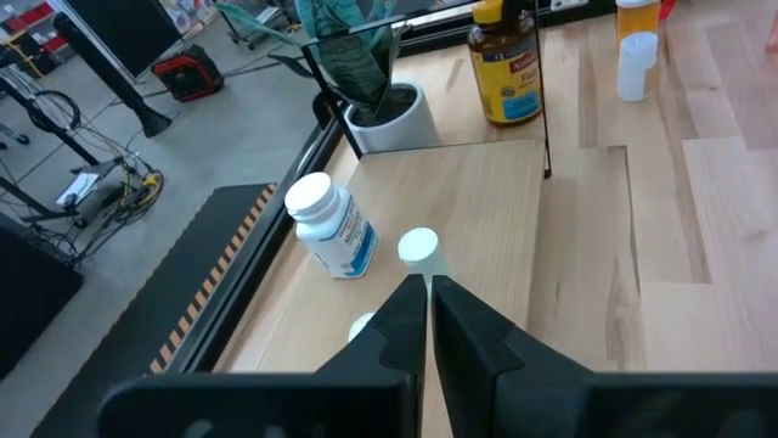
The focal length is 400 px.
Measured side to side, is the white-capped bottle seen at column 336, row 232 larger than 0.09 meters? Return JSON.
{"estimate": false}
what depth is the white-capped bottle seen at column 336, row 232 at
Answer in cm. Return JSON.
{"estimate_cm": 29.8}
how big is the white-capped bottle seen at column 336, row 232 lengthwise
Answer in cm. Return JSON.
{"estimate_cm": 9.3}
